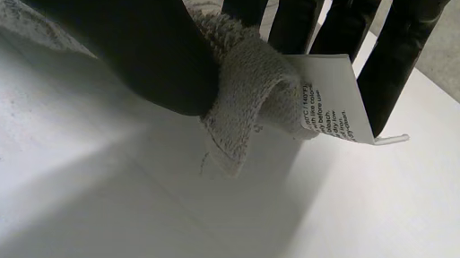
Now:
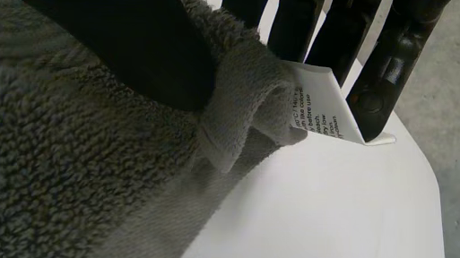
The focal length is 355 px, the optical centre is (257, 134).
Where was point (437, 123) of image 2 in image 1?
out of view
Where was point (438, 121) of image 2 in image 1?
out of view
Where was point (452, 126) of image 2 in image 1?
out of view
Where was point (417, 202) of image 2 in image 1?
out of view
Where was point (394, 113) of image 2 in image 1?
out of view
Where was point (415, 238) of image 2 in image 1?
out of view
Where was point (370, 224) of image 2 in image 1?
out of view
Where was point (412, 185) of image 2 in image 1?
out of view
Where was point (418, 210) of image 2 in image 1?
out of view
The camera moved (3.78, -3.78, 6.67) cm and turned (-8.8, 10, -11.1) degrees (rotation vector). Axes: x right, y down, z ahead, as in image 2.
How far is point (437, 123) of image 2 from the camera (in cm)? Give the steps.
Match in image 1: out of view, so can't triangulate
Depth by eye ≈ 54.7 cm
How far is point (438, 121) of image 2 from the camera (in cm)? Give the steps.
Match in image 1: out of view, so can't triangulate
Depth by eye ≈ 54.5 cm
